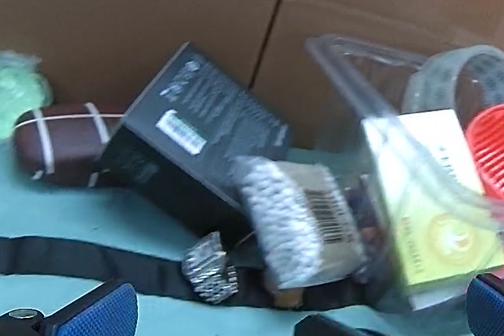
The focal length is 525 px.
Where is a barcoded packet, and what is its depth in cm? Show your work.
Location: (305, 222)
Edge pixels: (281, 161), (323, 283)
Span in pixels = √((323 − 281)² + (283 − 161)²) = 129 px
Real span ≈ 7.6 cm
Distance from the camera = focal length × real span / span in pixels = 525 × 7.6 / 129 = 30.9 cm
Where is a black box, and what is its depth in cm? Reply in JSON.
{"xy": [200, 131], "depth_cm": 31.5}
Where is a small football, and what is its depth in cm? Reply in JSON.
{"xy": [64, 145], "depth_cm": 30.8}
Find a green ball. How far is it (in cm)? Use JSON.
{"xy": [4, 96], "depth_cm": 33.7}
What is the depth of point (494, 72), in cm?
43.7
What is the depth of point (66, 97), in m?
0.383
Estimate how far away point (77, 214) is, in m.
0.305
